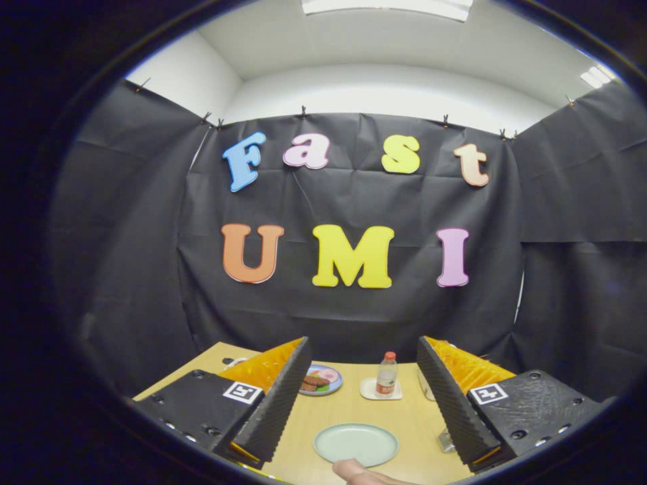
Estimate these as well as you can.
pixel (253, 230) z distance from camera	101.4 cm
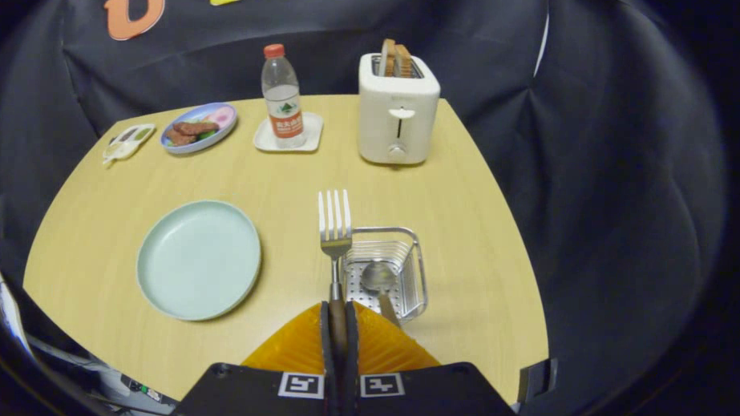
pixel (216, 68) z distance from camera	59.2 cm
